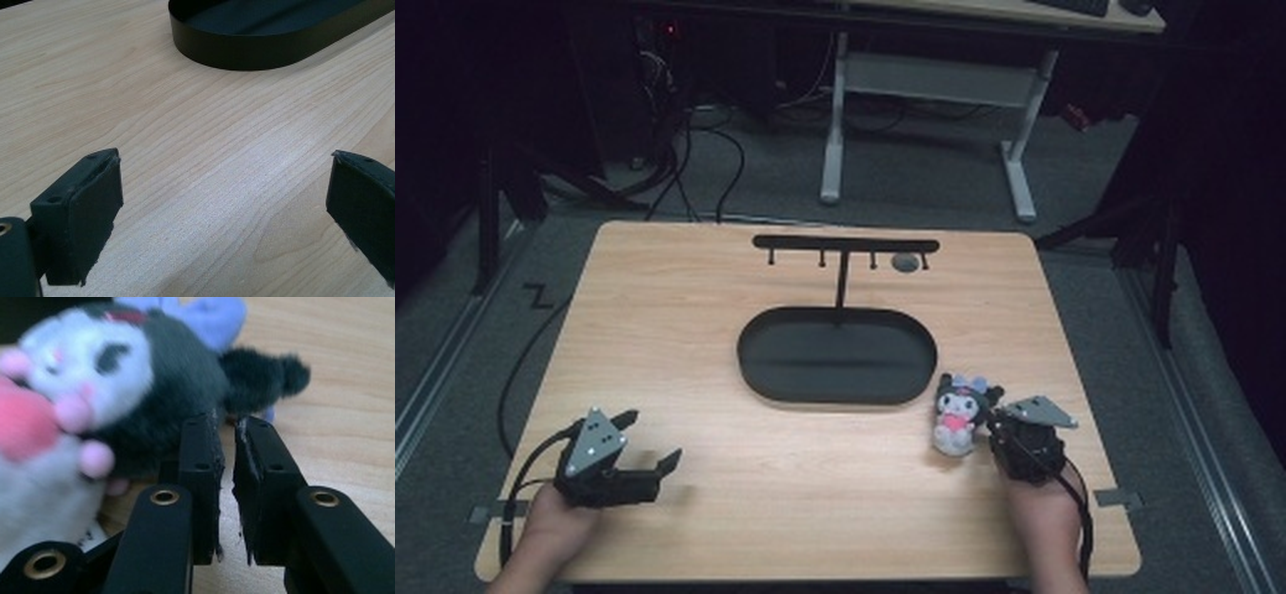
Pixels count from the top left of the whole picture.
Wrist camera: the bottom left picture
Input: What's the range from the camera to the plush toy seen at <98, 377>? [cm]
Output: 9.2 cm.
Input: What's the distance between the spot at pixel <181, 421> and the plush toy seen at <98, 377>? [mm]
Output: 25 mm.
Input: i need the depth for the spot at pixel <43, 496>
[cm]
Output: 8.6 cm.
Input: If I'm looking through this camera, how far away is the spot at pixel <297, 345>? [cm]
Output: 17.8 cm.
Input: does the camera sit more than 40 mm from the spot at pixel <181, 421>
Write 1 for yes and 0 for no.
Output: 1
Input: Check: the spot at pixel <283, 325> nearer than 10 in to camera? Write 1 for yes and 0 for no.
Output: 1
